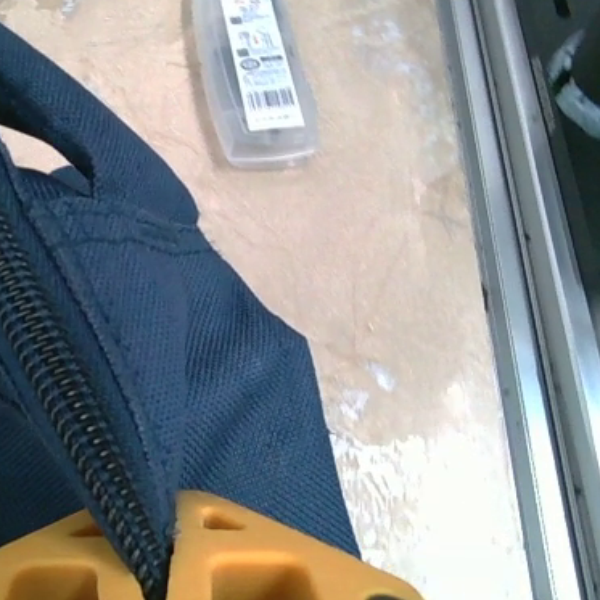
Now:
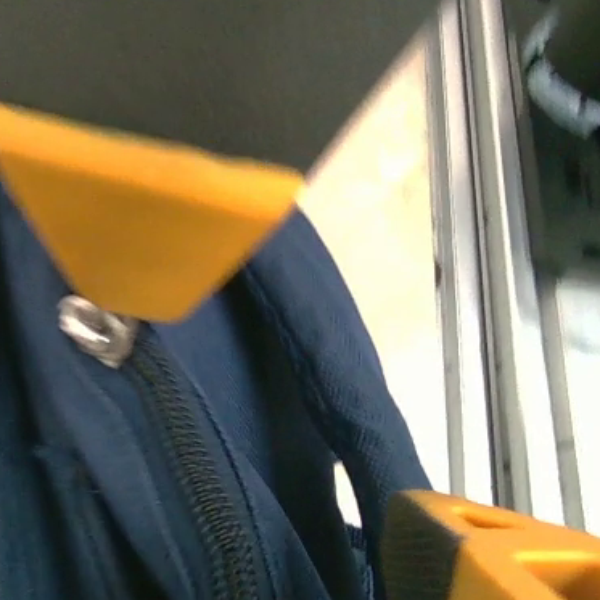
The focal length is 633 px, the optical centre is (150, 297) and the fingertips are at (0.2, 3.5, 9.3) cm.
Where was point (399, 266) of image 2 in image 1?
[445, 293]
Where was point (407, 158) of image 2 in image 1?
[442, 184]
